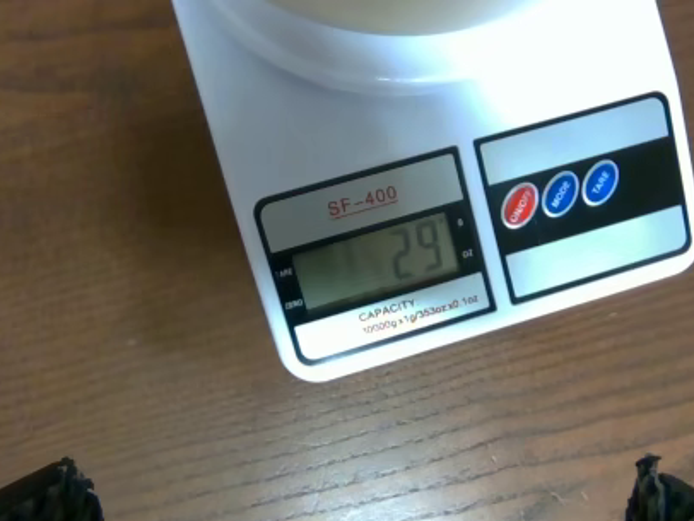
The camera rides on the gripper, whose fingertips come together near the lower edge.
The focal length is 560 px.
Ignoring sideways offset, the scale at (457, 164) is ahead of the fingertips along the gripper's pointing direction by 11 centimetres.
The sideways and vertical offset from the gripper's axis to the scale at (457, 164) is 3 centimetres right and 4 centimetres up.
